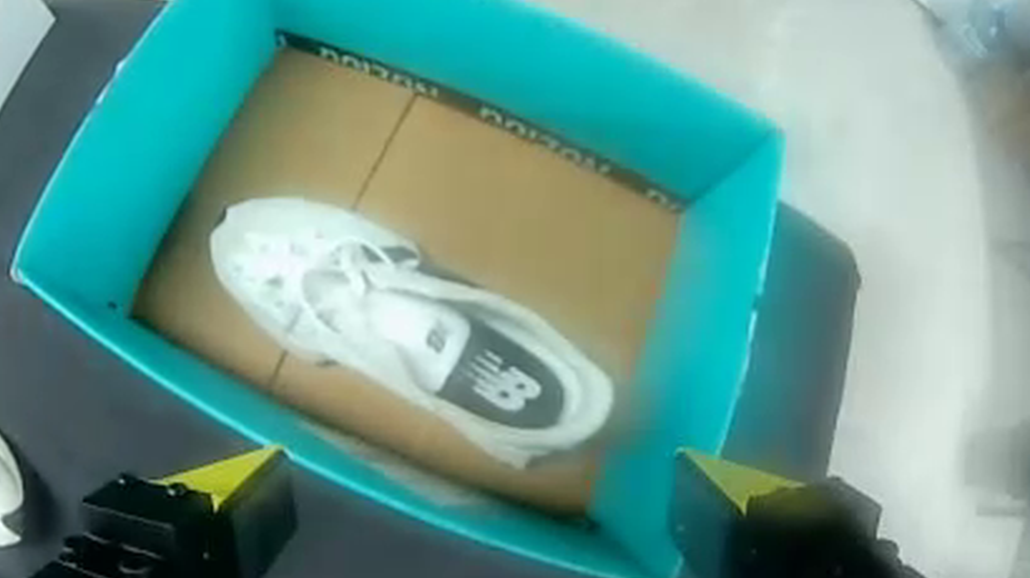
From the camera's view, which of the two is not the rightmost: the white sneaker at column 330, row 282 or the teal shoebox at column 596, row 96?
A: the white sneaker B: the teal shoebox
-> A
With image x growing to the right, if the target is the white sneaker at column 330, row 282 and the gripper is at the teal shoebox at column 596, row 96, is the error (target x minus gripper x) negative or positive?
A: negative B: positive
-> A
